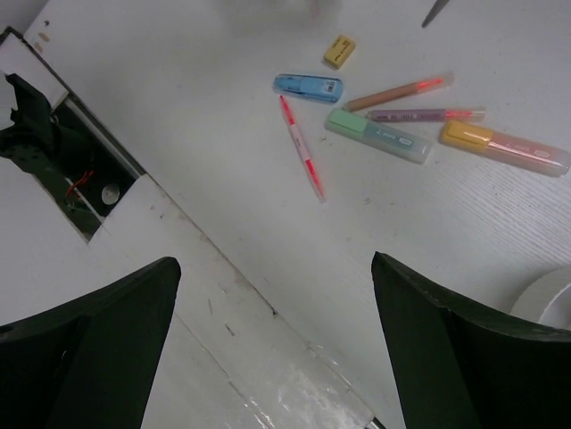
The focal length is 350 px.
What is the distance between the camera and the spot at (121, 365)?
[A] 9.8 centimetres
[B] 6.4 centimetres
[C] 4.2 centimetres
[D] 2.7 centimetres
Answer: [A]
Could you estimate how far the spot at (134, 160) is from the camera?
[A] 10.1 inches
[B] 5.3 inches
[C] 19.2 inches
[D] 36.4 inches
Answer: [C]
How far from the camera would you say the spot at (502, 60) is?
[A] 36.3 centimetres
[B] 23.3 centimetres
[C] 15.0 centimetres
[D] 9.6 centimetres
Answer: [A]
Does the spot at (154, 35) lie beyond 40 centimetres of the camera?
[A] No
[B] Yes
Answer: [B]
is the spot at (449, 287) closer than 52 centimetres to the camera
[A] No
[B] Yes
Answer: [B]
